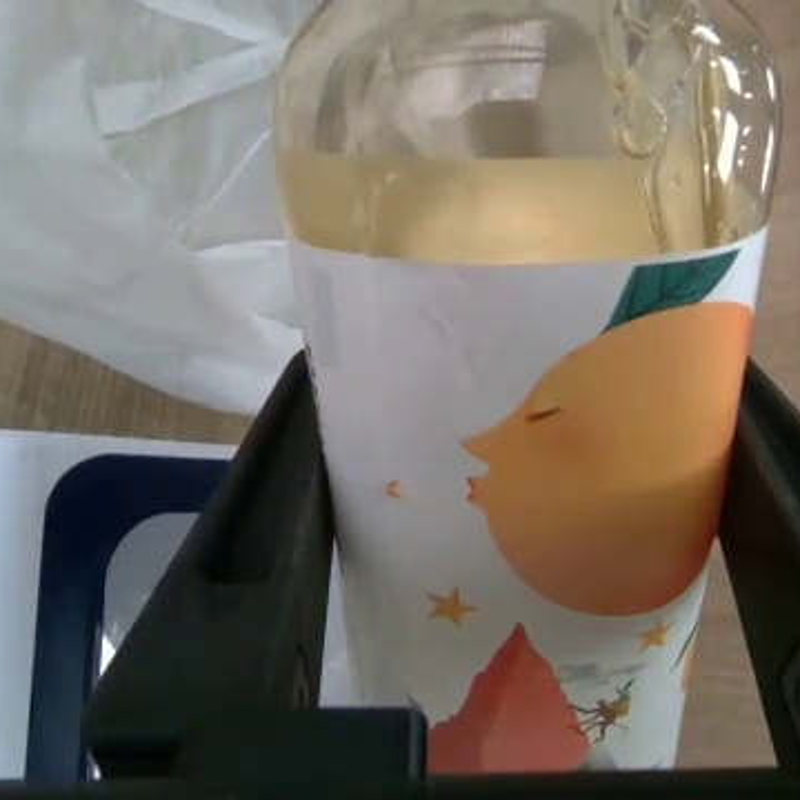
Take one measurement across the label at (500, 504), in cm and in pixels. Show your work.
Actual size ≈ 5.1 cm
Endpoints: (336, 508), (719, 501)
Apparent size = sqrt((719 - 336)^2 + (508 - 501)^2) = 383 px
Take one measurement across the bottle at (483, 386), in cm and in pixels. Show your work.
Actual size ≈ 5.2 cm
Endpoints: (316, 386), (738, 386)
Apparent size = 738 - 316 = 422 px
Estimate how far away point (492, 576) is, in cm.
9.3
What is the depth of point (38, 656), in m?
0.118
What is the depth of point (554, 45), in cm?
7.1
